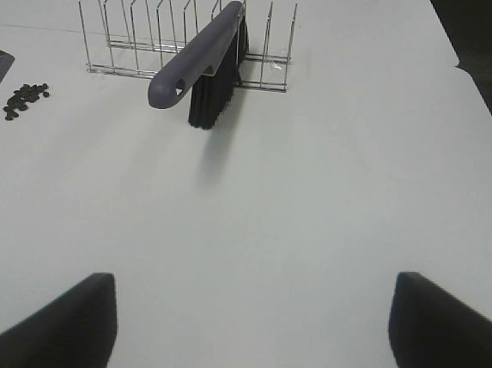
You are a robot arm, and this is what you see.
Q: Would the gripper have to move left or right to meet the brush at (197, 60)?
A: For alignment with the brush at (197, 60), the direction of travel is left.
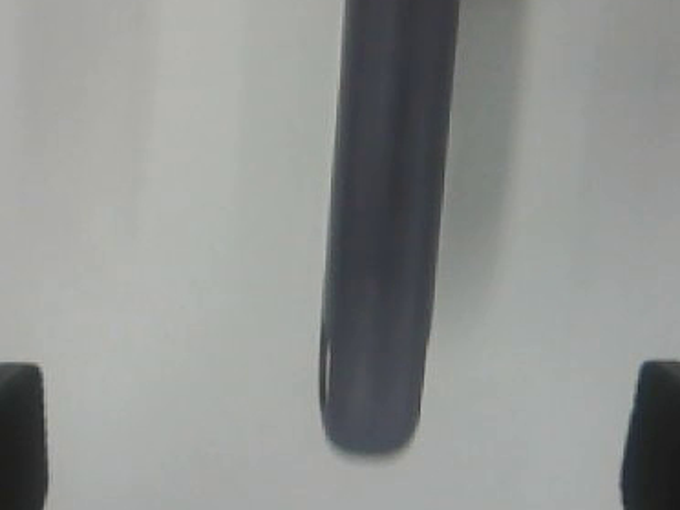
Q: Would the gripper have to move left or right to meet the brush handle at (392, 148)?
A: For alignment with the brush handle at (392, 148), the direction of travel is right.
